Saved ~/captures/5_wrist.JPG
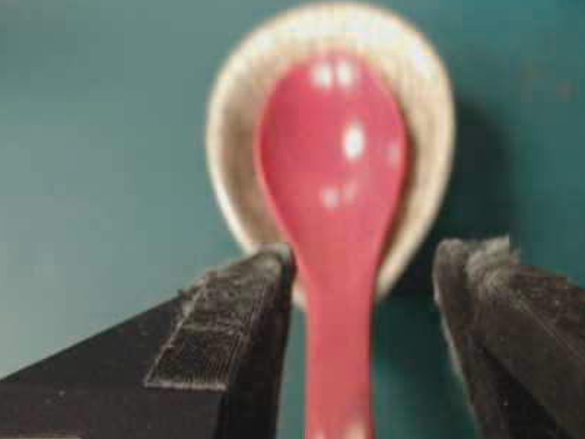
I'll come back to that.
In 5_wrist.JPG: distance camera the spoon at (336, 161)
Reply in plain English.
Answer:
About 25.0 centimeters from the camera.
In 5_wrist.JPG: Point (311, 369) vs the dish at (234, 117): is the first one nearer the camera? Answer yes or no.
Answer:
yes
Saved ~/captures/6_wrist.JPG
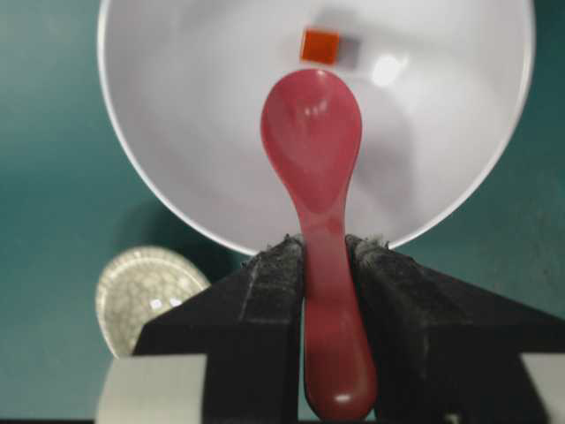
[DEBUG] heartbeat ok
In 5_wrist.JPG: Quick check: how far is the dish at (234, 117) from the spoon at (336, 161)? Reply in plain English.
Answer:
I'd say 3.0 centimeters.
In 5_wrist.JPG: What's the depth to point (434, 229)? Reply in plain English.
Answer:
Its depth is about 25.5 centimeters.
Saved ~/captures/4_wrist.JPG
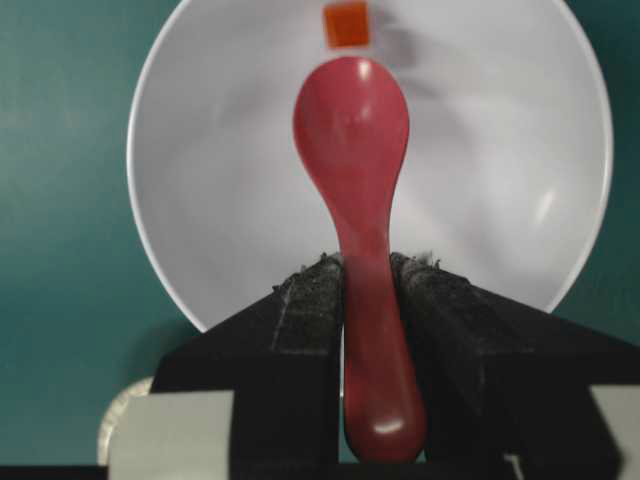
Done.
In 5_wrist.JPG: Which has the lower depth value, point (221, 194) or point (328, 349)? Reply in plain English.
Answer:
Going with point (328, 349).
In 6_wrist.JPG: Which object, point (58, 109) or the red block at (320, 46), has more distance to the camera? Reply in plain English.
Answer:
Point (58, 109) lies farther out.
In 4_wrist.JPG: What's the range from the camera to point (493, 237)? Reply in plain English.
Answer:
24.4 centimeters or so.
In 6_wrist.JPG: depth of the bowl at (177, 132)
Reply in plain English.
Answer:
Its depth is about 24.5 centimeters.
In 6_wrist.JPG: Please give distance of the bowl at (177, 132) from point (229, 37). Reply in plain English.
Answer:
Close to 5.3 centimeters.
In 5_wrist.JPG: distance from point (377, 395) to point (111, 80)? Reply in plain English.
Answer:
Around 13.5 centimeters.
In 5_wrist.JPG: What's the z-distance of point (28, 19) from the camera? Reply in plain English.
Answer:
It's roughly 32.1 centimeters from the lens.
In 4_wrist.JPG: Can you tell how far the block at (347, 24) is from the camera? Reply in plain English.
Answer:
Maybe 24.4 centimeters.
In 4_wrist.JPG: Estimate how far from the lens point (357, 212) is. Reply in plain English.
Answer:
Approximately 16.1 centimeters.
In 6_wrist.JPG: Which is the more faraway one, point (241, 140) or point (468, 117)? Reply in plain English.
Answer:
Looks like point (241, 140).
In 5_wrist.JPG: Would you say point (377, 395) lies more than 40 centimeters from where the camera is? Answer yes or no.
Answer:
no
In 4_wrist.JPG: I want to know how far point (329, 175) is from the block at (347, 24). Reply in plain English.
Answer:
Just about 10.2 centimeters.
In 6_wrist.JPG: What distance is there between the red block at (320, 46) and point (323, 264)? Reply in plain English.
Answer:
About 14.0 centimeters apart.
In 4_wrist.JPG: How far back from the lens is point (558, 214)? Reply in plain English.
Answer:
I'd estimate 21.6 centimeters.
